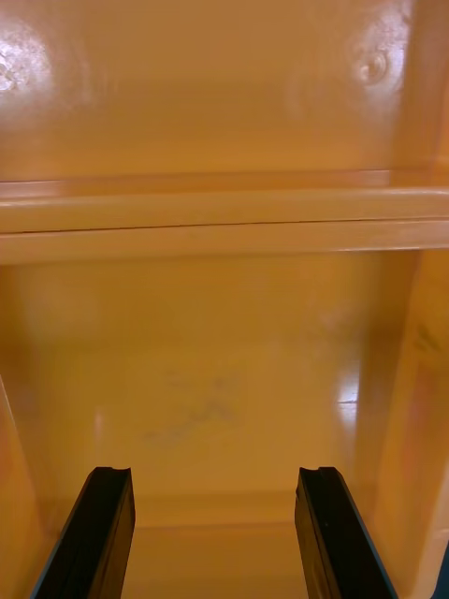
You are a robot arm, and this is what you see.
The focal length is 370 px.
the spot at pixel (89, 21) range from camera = 0.194 m.
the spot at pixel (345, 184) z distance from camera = 0.182 m.
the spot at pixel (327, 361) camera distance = 0.279 m.
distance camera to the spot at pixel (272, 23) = 0.198 m.
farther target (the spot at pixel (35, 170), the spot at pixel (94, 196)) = The spot at pixel (35, 170).
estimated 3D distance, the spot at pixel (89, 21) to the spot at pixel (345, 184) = 0.161 m.
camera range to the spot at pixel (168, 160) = 0.221 m.
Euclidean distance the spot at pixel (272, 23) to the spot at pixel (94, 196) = 0.137 m.
